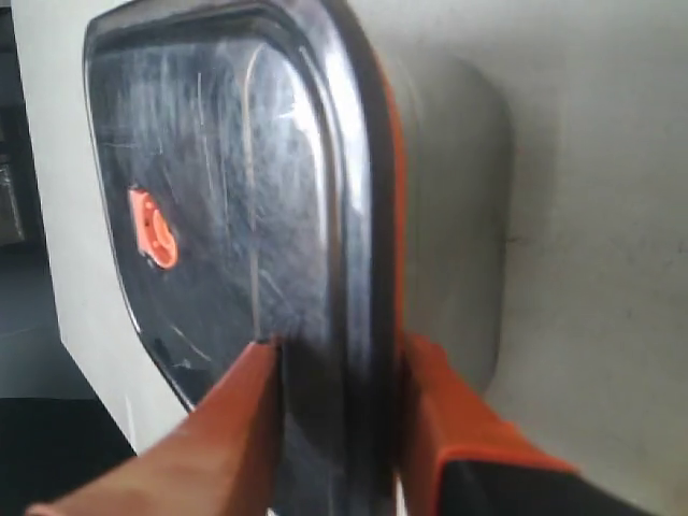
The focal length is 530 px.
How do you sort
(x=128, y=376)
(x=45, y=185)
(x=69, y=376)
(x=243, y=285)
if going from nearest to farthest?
(x=243, y=285) < (x=128, y=376) < (x=45, y=185) < (x=69, y=376)

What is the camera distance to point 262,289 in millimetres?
116

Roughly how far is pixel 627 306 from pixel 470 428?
85mm

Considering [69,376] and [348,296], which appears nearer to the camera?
[348,296]

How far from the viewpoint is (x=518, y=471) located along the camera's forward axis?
0.07 metres

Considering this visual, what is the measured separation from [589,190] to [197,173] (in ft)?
0.34

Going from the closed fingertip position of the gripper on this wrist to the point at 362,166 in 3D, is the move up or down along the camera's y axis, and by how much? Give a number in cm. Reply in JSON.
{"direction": "up", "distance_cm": 4.3}

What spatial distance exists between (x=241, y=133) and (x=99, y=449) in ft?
3.91

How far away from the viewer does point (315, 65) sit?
0.09m

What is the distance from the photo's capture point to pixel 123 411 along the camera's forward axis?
65.9 centimetres

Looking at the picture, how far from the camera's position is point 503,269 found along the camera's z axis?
173 mm

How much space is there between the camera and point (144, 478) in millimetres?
65

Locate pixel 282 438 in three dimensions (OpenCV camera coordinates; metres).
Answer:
(-0.012, 0.043, 0.111)

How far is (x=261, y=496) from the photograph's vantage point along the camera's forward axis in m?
0.09

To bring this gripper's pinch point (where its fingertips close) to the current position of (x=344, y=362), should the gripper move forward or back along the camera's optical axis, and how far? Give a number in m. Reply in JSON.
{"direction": "back", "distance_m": 0.026}

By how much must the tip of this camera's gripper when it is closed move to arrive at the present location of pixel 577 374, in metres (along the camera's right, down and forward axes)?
(0.070, 0.010, 0.038)

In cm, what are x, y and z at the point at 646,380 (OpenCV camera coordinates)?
(8.1, 3.9, 14.2)

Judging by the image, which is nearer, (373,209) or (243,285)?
(373,209)

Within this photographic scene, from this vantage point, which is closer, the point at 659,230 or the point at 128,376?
the point at 659,230

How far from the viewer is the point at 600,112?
0.14 m

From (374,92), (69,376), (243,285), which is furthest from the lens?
(69,376)

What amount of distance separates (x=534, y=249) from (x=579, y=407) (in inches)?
1.91

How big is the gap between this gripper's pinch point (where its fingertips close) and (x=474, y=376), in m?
0.08

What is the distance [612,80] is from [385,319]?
0.311ft

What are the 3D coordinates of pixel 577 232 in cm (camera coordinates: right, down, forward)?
(6.7, 0.0, 15.0)

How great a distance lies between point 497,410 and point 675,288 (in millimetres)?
76

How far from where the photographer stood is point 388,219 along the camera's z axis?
0.282ft
